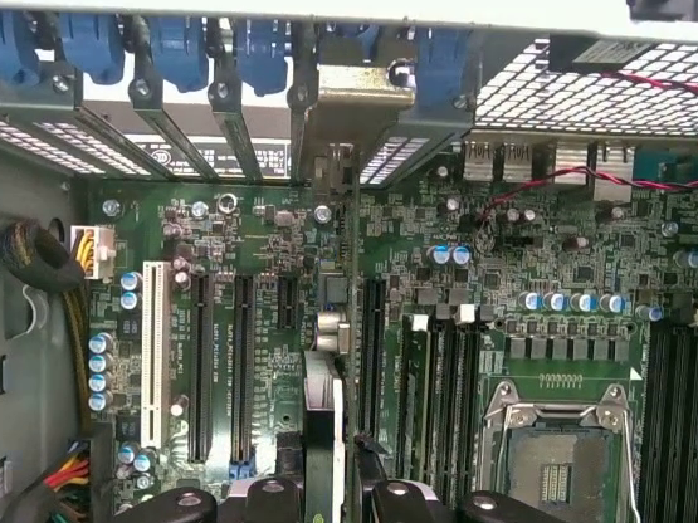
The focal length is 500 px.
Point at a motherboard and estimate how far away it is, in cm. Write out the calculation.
Pixel: (489, 340)
Edge pixels: (91, 310), (653, 355)
Size in the image = √((653 - 91)² + (355 - 310)²) = 564 px
True size ≈ 27.6 cm
Distance = focal length · true size / size in the image = 500 · 27.6 / 564 = 24.5 cm
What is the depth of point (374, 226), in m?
0.237
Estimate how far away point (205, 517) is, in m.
0.094
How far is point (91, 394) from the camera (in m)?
0.234
